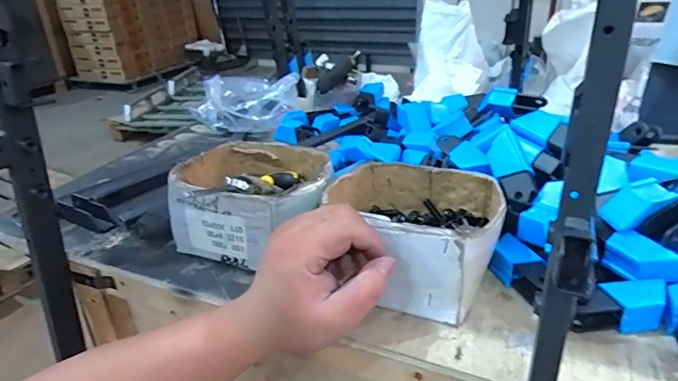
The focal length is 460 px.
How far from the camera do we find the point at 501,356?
1.150 feet

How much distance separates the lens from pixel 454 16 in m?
2.280

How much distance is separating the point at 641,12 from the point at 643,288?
102.03 inches

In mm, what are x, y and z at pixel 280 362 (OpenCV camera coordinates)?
(-58, 170, 453)

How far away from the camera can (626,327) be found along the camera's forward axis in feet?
1.201

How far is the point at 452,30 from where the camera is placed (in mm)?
2272

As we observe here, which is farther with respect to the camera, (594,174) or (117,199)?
(117,199)

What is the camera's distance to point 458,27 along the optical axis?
2.283 meters

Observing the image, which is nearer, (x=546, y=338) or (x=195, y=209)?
(x=546, y=338)

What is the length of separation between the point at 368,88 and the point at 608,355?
0.622 meters

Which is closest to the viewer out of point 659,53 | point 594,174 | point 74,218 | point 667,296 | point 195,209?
point 594,174

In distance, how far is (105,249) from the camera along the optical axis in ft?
1.696

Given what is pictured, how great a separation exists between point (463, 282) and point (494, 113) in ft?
1.037

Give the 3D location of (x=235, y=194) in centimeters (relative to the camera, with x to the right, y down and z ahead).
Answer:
(-9.7, 0.3, 43.3)

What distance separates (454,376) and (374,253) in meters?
0.109

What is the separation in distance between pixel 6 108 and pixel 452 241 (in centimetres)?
43.1

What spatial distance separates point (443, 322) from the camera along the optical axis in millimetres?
380

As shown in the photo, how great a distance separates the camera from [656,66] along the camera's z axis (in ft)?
3.667

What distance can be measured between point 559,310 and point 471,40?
86.07 inches

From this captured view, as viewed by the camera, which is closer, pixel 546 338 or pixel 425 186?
pixel 546 338

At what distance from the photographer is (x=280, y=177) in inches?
21.76

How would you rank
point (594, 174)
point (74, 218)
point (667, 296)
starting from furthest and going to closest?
point (74, 218), point (667, 296), point (594, 174)

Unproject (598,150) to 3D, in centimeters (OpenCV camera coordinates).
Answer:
(13.3, -2.1, 23.7)
